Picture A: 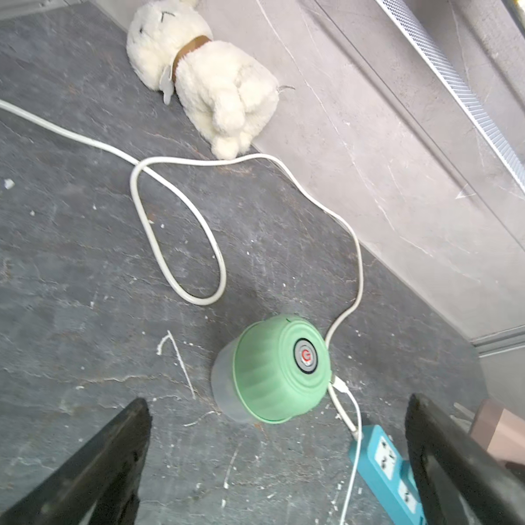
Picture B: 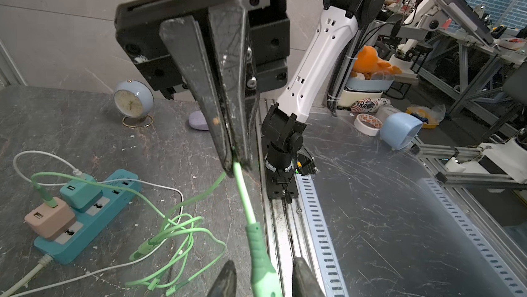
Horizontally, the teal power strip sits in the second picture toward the left.
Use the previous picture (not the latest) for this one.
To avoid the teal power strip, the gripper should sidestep left.
